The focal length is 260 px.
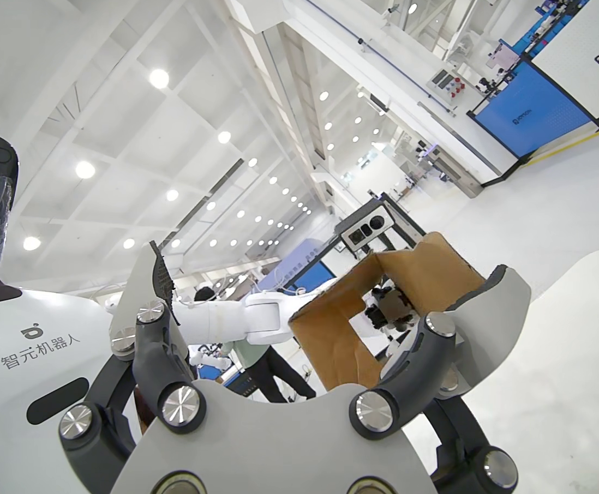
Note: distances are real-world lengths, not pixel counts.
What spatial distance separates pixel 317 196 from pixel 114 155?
444.2 centimetres

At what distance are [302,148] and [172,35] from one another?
3.156 m

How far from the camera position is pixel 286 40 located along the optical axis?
12.823 feet

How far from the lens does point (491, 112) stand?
3.341 metres

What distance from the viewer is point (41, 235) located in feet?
11.195

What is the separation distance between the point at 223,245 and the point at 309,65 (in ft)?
14.415

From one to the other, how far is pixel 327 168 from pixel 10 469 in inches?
252.14

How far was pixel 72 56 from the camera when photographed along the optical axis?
7.152 feet

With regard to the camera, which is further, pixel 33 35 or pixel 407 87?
pixel 407 87

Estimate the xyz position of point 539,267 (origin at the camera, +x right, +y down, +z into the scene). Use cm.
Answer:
(157.5, 14.4, 175.1)

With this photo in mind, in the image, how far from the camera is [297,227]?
6.847 meters

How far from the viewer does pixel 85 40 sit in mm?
2180

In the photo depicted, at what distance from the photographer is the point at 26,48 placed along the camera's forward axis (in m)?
1.911

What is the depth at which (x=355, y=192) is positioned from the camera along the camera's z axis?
19.577ft

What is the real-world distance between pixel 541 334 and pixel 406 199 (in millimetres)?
5575

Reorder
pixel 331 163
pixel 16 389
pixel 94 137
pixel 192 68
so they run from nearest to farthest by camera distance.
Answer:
pixel 16 389 < pixel 94 137 < pixel 192 68 < pixel 331 163

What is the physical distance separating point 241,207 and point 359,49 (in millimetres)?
4108

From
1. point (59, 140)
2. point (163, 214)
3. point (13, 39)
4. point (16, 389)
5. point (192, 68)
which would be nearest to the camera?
point (16, 389)

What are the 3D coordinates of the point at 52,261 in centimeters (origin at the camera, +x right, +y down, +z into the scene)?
(-400.1, 26.3, 384.6)

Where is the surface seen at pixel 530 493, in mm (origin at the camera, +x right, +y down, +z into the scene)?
(297, 314, 322)

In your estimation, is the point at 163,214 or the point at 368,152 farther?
the point at 368,152

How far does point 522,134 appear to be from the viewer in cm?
327.4

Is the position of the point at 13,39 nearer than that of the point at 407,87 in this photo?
Yes
